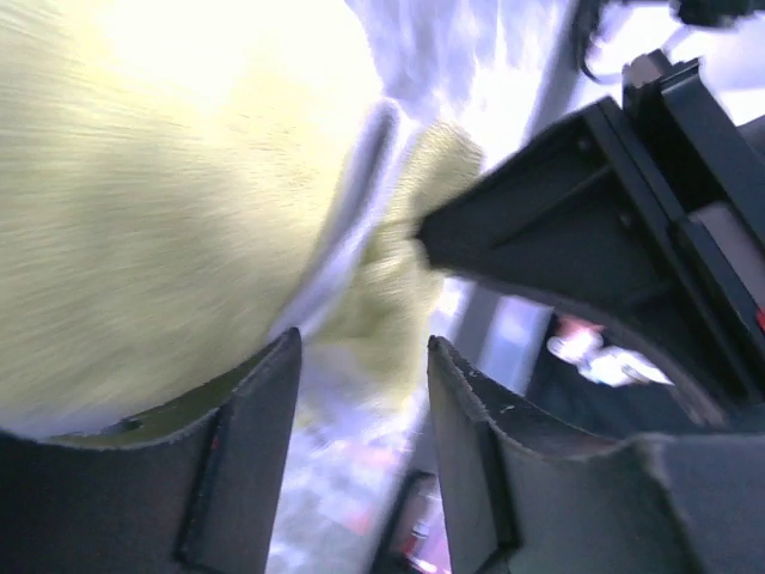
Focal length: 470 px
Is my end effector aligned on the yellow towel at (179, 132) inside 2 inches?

no

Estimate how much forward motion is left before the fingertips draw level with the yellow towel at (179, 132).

Close to 0.014 meters.

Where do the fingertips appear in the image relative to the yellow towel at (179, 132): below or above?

The fingertips appear below the yellow towel at (179, 132) in the image.

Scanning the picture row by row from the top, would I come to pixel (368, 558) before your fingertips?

No.

